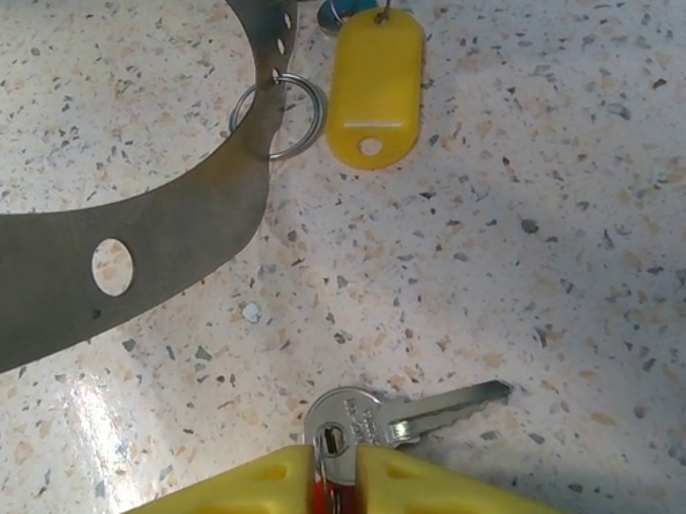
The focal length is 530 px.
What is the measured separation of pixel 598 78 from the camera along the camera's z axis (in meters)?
0.128

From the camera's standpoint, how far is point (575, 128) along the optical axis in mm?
123

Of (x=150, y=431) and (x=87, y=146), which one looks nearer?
(x=150, y=431)

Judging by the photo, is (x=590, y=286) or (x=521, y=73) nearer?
(x=590, y=286)

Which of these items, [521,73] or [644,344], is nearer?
[644,344]

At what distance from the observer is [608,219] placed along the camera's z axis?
11.2 centimetres

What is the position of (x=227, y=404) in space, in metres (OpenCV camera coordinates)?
(-0.024, 0.030, 0.106)

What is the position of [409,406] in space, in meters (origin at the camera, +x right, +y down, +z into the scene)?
(0.013, 0.029, 0.101)

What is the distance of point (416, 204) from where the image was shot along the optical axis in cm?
12.0

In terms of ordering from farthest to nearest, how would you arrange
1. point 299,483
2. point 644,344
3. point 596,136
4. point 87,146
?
point 87,146
point 596,136
point 644,344
point 299,483

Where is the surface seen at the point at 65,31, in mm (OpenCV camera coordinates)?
(-87, -71, 165)

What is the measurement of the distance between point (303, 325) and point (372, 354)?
0.052 feet

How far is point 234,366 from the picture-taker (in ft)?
0.359

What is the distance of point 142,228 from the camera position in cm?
9.5

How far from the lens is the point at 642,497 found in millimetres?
89

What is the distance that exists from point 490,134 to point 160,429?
0.322ft

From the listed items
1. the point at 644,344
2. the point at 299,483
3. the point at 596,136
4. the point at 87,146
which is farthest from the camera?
the point at 87,146

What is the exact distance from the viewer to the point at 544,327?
10.4cm

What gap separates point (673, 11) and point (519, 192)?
2.53 inches

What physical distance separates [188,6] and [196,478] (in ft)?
0.444

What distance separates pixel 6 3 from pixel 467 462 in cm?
20.0

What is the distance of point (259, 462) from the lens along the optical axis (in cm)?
8.2

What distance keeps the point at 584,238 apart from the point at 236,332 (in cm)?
7.6
